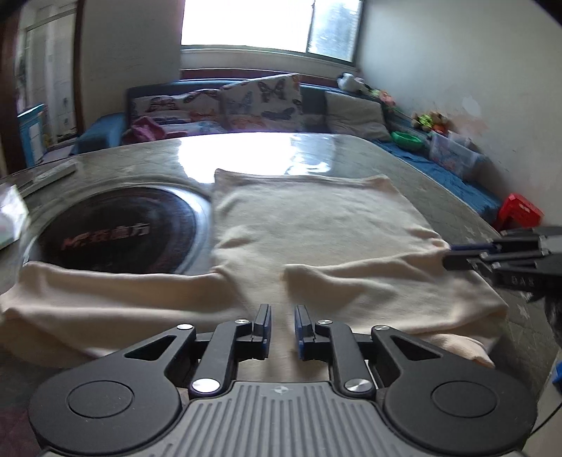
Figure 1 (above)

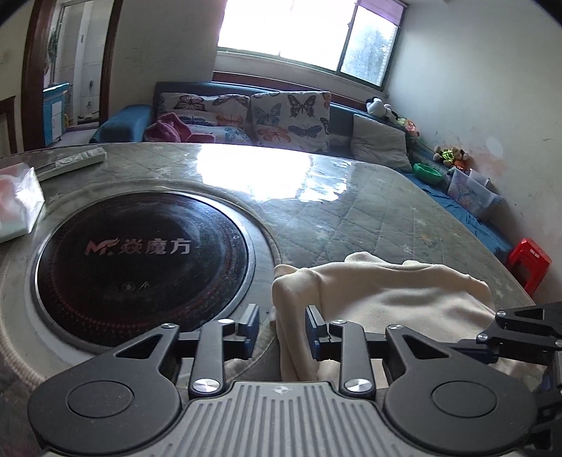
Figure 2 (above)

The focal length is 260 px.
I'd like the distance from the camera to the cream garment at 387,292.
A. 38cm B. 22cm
B. 22cm
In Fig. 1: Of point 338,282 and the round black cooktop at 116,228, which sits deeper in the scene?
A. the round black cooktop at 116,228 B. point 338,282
A. the round black cooktop at 116,228
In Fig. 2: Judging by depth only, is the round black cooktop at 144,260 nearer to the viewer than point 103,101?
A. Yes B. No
A. Yes
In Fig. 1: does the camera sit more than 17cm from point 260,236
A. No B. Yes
B. Yes
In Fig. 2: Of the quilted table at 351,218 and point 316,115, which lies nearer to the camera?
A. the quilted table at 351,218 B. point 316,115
A. the quilted table at 351,218
